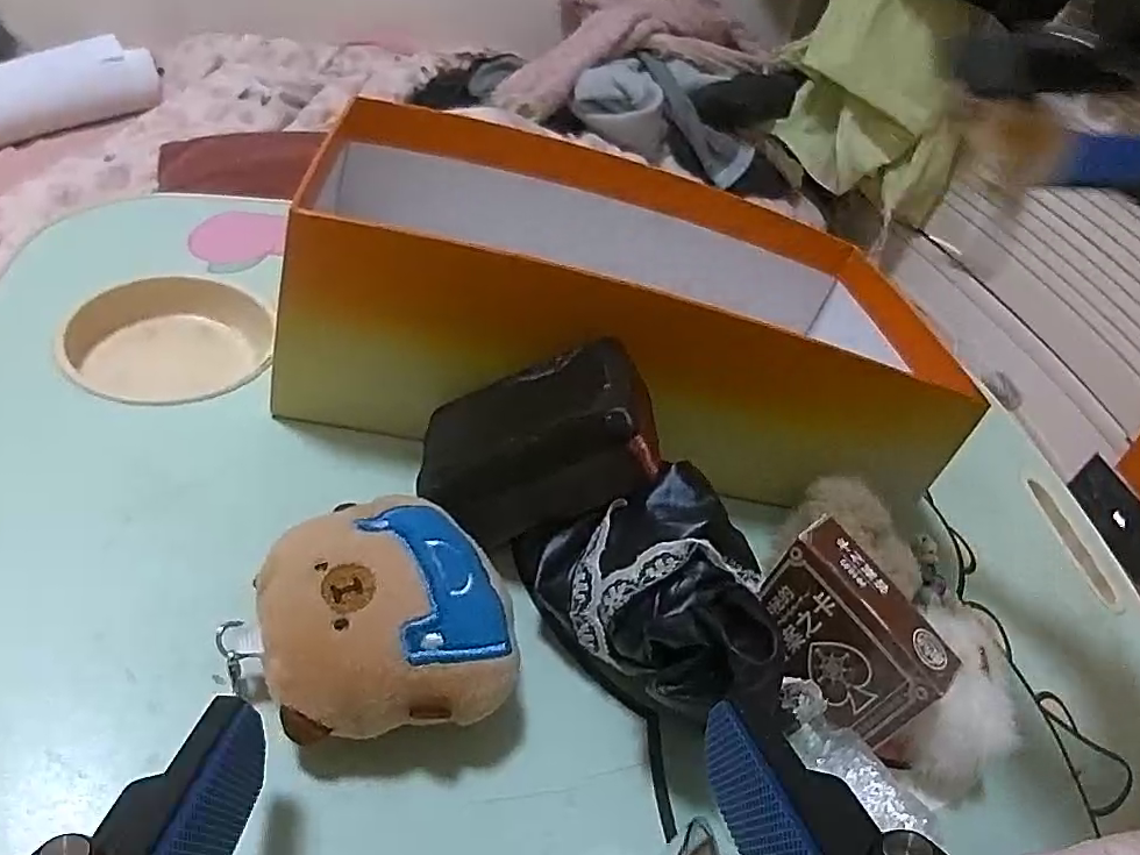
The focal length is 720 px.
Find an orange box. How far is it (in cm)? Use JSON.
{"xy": [485, 287], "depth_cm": 17.7}
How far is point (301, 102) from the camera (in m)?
0.889
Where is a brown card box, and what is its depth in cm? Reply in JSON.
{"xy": [862, 639], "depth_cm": 16.1}
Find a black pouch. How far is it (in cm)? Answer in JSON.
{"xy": [544, 434], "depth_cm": 16.5}
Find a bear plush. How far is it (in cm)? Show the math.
Position in the image: (387, 620)
Edge pixels: (258, 636), (506, 600)
Size in pixels = sqrt((506 - 258)**2 + (636 - 600)**2) = 251 px
Physical size ~ 5.1 cm
Depth = focal length * physical size / size in pixels = 720 * 5.1 / 251 = 14.6 cm
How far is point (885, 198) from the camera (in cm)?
97.8
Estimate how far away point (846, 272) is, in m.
0.296
